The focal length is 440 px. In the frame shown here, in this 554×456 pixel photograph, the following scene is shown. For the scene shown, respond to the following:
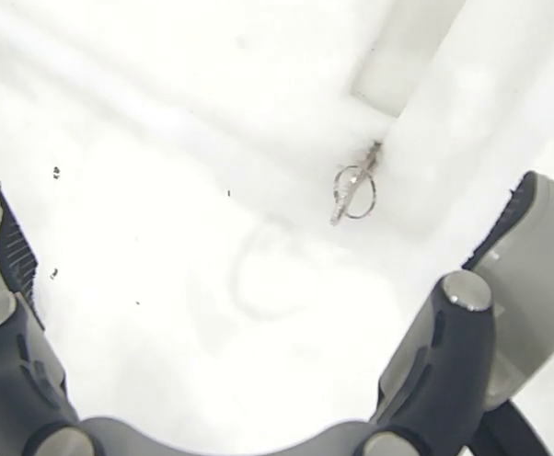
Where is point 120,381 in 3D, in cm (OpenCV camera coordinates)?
(-11.9, 11.5, 33.8)

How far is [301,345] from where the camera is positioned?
264 millimetres

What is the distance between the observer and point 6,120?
29.6 centimetres

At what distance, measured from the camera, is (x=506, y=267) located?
9.1 cm

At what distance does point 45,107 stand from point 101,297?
140mm

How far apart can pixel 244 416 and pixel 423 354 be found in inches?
9.58

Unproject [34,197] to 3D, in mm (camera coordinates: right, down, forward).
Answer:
(-180, -22, 311)

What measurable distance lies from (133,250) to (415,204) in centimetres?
18.7

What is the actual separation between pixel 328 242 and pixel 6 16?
0.216 meters

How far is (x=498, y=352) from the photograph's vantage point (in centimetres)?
9.1

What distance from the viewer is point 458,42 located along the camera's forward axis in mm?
159

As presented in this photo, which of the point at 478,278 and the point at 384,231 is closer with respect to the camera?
the point at 478,278

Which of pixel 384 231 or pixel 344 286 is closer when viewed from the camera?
pixel 384 231

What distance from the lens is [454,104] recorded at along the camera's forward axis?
0.167 metres

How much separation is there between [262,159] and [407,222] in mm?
69

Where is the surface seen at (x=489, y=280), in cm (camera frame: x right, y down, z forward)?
(4.2, 1.0, 9.1)

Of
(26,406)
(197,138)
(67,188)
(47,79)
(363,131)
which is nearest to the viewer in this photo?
(26,406)

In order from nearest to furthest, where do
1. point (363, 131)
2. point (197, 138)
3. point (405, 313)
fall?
1. point (363, 131)
2. point (197, 138)
3. point (405, 313)

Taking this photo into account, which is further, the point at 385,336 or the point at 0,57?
the point at 0,57

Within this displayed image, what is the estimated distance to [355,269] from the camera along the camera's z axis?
23.5cm

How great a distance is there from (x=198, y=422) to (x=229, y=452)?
0.029 meters

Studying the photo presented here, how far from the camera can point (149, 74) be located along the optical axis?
0.670 ft

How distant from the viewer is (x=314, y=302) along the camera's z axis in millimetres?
251
